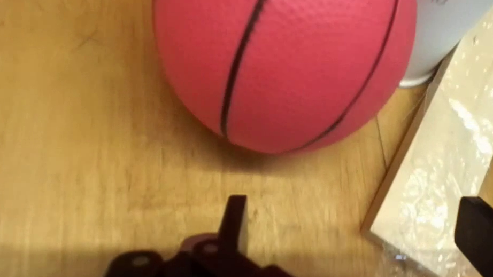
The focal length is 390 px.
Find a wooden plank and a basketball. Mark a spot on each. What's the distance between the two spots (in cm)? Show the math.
Wooden plank: pixel (436, 174), depth ≈ 23.9 cm
Basketball: pixel (284, 34), depth ≈ 13.0 cm
Offset in the image plane ≈ 10.7 cm
Depth offset = 23.9 - 13.0 = 10.9 cm
Total distance = √(offset in the image plane² + depth offset²) = √(10.7² + 10.9²) = 15.3 cm
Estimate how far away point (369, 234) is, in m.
0.222
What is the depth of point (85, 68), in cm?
21.3
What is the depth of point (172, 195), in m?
0.205
